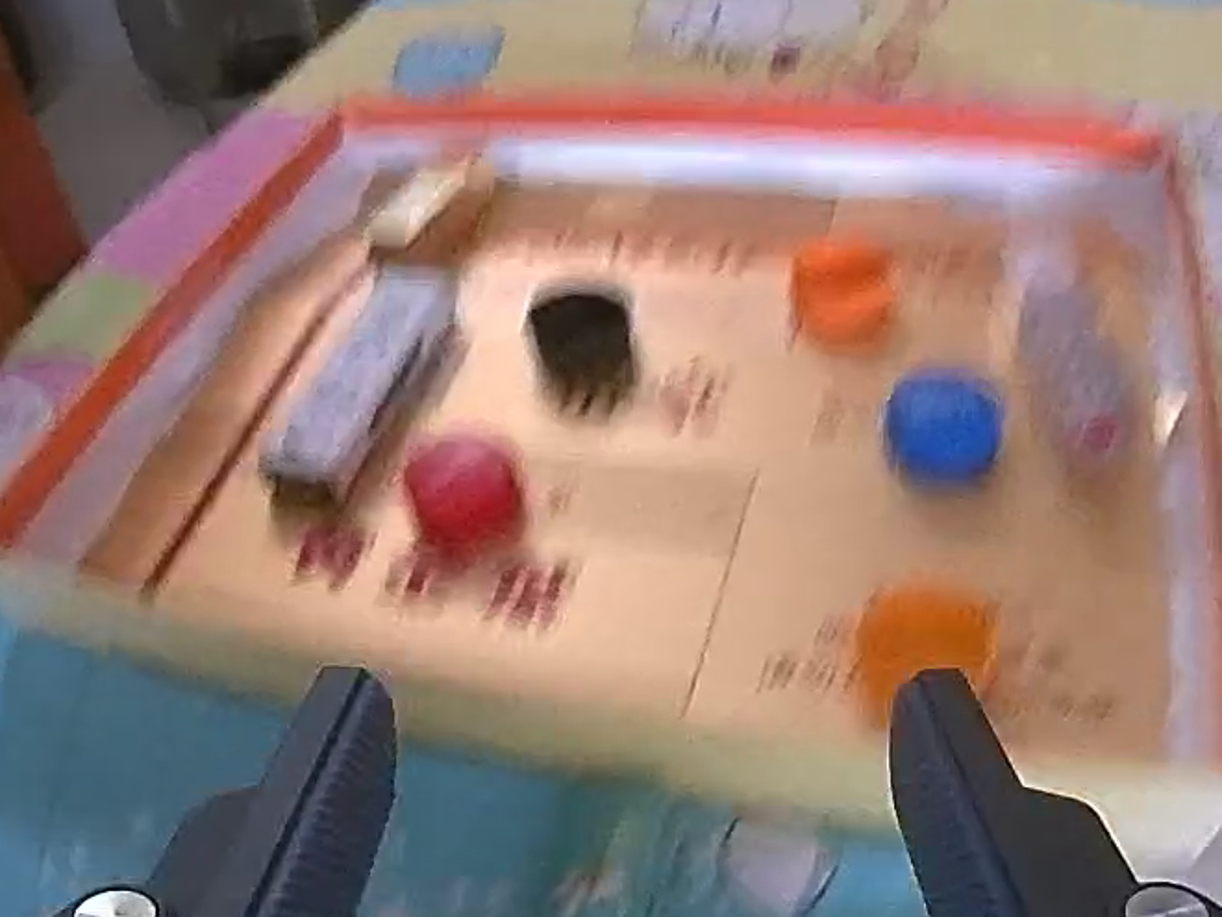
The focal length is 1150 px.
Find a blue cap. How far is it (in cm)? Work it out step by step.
Location: (945, 419)
Edge pixels: (884, 427), (1002, 427)
Apparent size = 1002 - 884 = 118 px
Physical size ≈ 3.0 cm
Distance from the camera = focal length · physical size / apparent size = 1150 · 3.0 / 118 = 29.2 cm
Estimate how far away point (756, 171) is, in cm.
38.2
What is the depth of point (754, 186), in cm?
38.4
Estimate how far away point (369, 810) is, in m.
0.102
